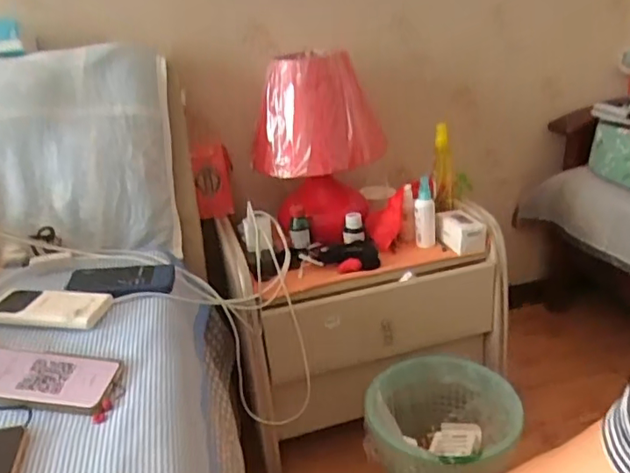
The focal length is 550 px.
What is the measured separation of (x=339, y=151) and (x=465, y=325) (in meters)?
0.409

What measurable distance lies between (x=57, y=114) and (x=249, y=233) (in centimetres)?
37.7

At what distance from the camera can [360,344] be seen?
1005 mm

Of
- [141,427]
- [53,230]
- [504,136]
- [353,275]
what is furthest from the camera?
[504,136]

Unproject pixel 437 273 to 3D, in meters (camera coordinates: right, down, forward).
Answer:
(0.223, 0.067, 1.007)

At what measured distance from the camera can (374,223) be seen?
1074 millimetres

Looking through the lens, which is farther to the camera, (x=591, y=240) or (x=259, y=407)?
(x=591, y=240)

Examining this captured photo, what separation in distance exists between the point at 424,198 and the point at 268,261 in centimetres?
31.5

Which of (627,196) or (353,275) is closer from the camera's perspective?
(353,275)

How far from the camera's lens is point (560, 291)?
1.560 meters

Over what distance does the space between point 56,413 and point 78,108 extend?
518 millimetres

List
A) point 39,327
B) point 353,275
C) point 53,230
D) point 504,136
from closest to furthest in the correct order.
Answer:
point 39,327, point 53,230, point 353,275, point 504,136

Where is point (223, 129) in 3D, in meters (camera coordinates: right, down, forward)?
(-0.221, -0.258, 1.336)

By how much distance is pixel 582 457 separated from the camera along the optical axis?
31.8 centimetres

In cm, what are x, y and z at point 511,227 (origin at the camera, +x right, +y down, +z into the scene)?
(52.0, -2.3, 146.4)

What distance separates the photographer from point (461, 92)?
4.377 feet

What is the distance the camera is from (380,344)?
1018mm

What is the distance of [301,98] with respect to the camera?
0.973 meters

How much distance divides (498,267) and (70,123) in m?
0.793

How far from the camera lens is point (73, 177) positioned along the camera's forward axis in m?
0.902

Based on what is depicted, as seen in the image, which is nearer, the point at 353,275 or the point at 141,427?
the point at 141,427

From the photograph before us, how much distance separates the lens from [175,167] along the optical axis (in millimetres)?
1105

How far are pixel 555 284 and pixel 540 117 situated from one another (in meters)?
0.471
